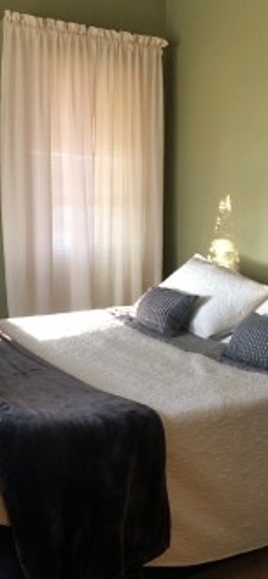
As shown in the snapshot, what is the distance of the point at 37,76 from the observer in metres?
3.82

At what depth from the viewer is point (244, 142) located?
3811mm

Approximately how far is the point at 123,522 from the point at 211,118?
2.84m

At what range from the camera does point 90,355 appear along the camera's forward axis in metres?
2.73

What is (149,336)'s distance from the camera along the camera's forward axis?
3.08m

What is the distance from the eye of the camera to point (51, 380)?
2.32 m

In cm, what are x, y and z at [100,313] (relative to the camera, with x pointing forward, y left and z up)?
(345, 17, -13)

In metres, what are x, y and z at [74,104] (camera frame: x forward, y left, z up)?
(3.97, 0.35, 1.08)

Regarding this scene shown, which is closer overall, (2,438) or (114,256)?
(2,438)

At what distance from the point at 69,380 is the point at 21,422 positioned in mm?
502

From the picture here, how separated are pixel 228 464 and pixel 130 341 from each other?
99cm

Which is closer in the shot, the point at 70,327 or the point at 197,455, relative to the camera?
the point at 197,455

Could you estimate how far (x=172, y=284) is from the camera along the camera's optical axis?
353cm

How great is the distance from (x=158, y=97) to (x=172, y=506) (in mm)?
2945

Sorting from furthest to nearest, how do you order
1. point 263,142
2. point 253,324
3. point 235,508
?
point 263,142
point 253,324
point 235,508

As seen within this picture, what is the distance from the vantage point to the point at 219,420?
2.08 meters

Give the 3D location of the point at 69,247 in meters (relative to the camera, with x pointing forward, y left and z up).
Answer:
(4.05, 0.39, 0.25)

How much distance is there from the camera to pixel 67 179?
158 inches

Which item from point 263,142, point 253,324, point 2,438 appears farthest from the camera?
point 263,142

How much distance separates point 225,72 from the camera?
394cm

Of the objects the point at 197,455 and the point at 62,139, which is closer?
the point at 197,455

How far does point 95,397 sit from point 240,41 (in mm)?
2529

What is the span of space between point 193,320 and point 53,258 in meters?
1.18
